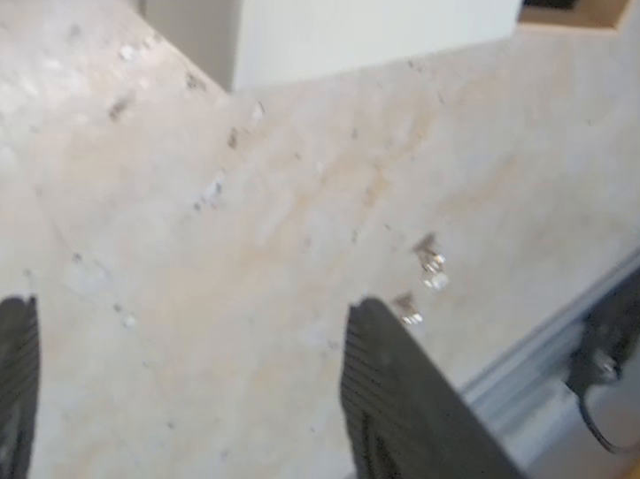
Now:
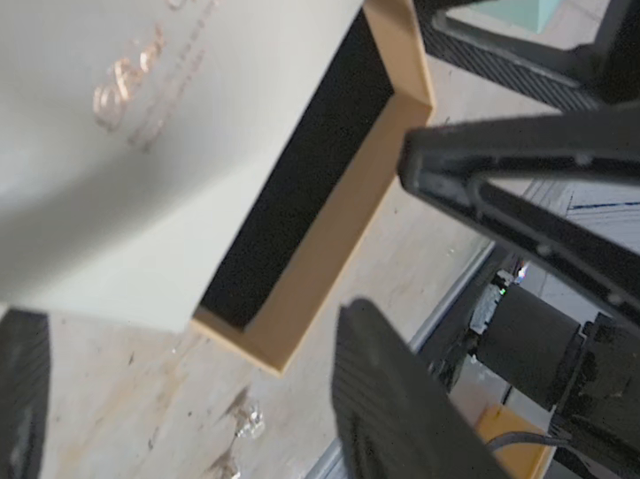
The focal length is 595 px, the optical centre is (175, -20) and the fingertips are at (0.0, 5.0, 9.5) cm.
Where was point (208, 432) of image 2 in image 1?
[399, 259]
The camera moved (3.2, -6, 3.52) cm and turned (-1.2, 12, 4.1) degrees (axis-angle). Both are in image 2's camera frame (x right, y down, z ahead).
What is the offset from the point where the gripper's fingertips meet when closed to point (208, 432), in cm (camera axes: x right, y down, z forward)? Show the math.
Same point in image 1: (399, 259)
Lens distortion: small
Without the rotation = (399, 259) rotated by (1.2, -12, -4.1) degrees = (281, 218)
Parallax in y = 218 - 432 = -214 px
Pixels from centre = 218 - (-20) = 238 px
Depth = (focal length × move down - pixels from centre × move ahead) / parallax = (595 × (-6) - 238 × 3.52) / (-214) = (-3570 - 837.76) / (-214) = -4407.76 / (-214) = 20.6 cm
Right of the camera ≈ 1.1 cm
Down from the camera ≈ 14.6 cm
Offset = (right, down, depth) - fingertips = (1.1, 14.6, 20.6) - (0.0, 5.0, 9.5) = (1.1, 9.6, 11.1) cm
Would the fingertips close on that exact spot? no
